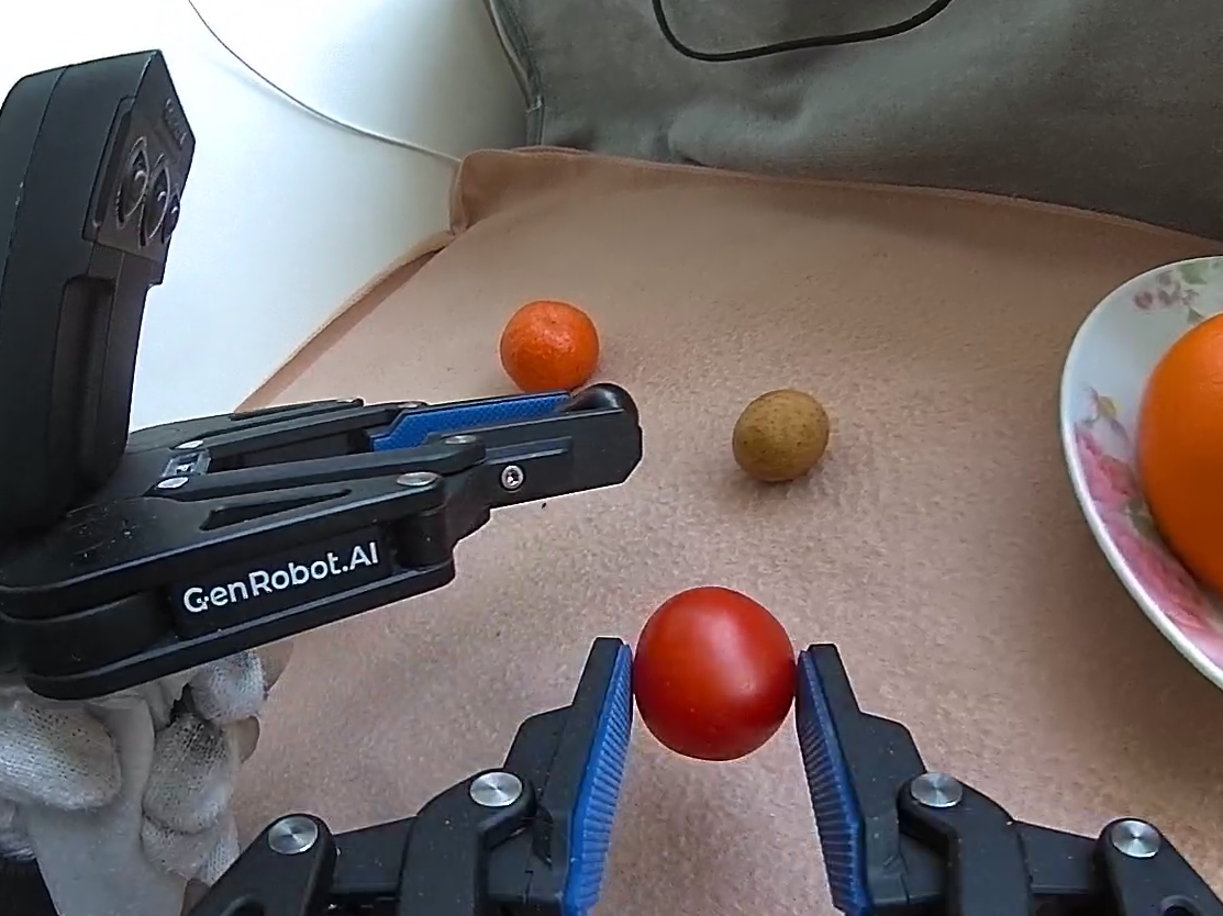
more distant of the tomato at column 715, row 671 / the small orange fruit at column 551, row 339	small orange fruit
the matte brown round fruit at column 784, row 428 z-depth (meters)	0.195
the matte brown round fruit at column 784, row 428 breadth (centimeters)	2.8
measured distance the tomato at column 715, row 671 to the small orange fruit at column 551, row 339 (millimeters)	186
